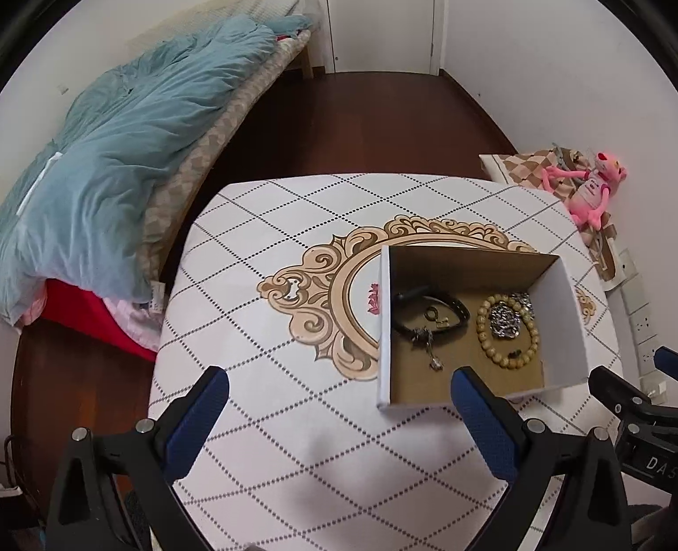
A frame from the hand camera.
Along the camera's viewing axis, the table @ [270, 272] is 287 millimetres out.
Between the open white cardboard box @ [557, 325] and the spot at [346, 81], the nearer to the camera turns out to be the open white cardboard box @ [557, 325].
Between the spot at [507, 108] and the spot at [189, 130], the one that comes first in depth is the spot at [189, 130].
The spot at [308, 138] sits 1202 millimetres from the camera.
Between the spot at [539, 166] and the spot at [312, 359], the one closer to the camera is the spot at [312, 359].
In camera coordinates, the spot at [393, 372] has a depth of 223 millimetres.
